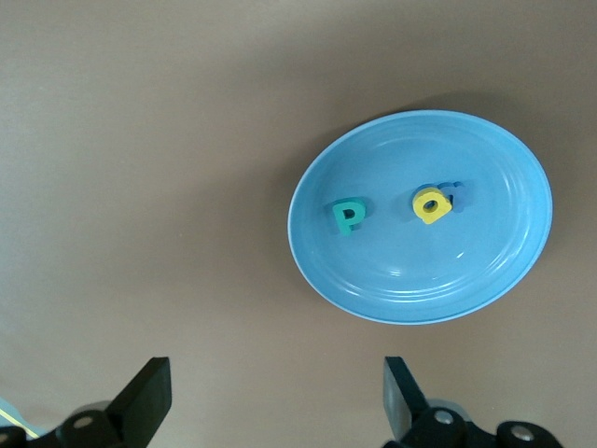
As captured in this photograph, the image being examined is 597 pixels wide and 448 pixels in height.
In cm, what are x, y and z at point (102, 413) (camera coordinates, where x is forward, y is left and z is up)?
(10.9, 6.1, -5.6)

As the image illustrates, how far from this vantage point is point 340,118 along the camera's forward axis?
265mm

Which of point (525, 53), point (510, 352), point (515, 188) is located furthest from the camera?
point (510, 352)

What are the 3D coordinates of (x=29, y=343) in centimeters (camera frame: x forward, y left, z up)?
(46.4, 35.2, -15.0)

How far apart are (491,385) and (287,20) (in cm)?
42.1

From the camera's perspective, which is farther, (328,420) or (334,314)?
(328,420)

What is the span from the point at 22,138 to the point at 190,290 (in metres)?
0.200

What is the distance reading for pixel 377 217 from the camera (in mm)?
300

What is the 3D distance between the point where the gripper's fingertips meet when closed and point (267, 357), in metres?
0.274

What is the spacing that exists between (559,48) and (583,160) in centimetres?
8.5

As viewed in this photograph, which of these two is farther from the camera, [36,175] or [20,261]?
[20,261]

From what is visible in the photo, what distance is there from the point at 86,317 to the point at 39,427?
0.288 meters

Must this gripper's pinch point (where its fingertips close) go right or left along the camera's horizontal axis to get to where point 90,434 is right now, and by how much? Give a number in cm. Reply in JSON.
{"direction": "left", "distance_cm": 4.7}

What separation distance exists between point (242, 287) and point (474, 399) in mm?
301

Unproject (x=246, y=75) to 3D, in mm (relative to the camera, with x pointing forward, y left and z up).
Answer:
(256, 39, 109)

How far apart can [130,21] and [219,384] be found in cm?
40.5

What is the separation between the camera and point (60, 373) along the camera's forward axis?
494mm

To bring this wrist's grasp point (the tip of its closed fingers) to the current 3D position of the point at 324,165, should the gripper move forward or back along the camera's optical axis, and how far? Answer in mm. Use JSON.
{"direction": "forward", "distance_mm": 102}

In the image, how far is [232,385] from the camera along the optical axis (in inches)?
18.17

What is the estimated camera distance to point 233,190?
1.009 ft

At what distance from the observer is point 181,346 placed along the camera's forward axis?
43.0 cm

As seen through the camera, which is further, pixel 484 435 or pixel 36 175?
pixel 36 175

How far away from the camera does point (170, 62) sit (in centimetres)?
25.7

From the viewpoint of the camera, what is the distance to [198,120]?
27.8cm

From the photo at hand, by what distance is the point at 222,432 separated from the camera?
52.5cm

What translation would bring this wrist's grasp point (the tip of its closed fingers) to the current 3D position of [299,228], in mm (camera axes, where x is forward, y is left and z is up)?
(131, -9, 62)

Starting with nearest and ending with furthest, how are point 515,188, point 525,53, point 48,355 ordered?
point 525,53 → point 515,188 → point 48,355
